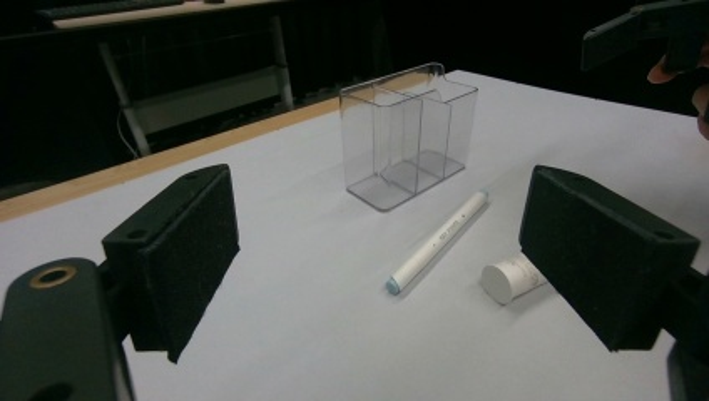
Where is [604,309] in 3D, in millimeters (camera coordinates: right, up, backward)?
(52, -23, -75)

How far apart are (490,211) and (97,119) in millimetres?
1755

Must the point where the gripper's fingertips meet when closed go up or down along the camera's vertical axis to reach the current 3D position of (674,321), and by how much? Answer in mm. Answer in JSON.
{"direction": "down", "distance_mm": 20}

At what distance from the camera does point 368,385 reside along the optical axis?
0.668 feet

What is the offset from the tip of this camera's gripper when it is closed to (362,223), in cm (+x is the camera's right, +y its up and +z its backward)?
(-0.3, -1.8, -21.6)

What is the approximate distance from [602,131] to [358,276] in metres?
0.39

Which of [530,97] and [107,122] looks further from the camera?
[107,122]

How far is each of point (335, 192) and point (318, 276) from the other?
0.381 feet

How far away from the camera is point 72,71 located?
142.6 cm

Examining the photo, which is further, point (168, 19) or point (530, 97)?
point (168, 19)

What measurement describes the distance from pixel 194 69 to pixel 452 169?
1.87 m

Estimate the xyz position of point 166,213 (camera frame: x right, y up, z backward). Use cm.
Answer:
(-4.0, -0.3, -7.6)

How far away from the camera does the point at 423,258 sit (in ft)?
0.89

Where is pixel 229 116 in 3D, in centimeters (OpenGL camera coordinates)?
(-73.4, 49.8, -213.3)

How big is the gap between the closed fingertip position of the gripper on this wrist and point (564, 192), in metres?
0.05

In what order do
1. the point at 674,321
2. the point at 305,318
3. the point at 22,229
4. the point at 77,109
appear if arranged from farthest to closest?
the point at 77,109
the point at 22,229
the point at 305,318
the point at 674,321

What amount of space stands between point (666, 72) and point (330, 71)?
255.8cm

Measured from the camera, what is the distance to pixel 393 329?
233 millimetres

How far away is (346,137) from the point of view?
33.1 centimetres

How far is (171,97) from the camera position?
63.42 inches

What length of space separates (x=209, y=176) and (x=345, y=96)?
23.0cm

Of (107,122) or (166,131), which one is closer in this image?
(107,122)

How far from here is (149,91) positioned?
176.7cm

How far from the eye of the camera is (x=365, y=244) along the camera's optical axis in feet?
0.99

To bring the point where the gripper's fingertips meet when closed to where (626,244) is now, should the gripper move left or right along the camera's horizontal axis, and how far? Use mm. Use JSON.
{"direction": "right", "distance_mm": 42}

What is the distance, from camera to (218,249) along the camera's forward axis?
0.303ft

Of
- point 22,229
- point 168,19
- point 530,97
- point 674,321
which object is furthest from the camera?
point 168,19
